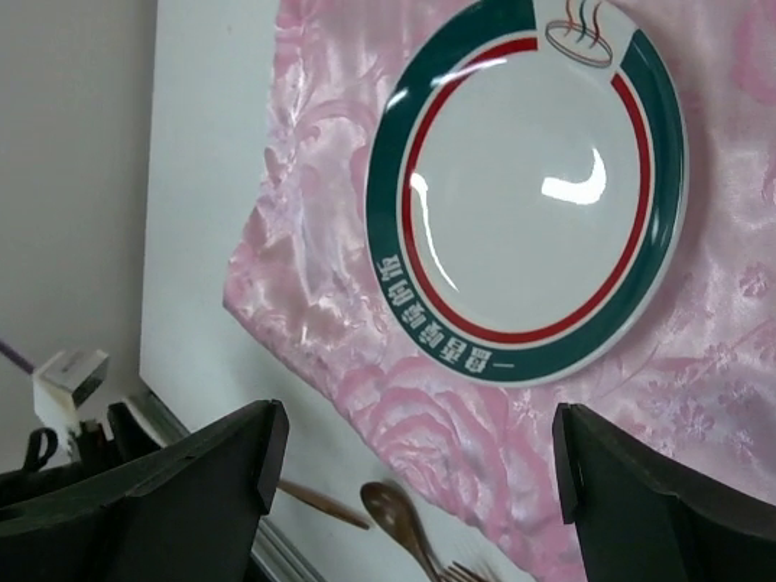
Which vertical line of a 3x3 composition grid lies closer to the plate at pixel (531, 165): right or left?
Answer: right
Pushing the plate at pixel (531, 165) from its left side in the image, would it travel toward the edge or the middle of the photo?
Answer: the edge
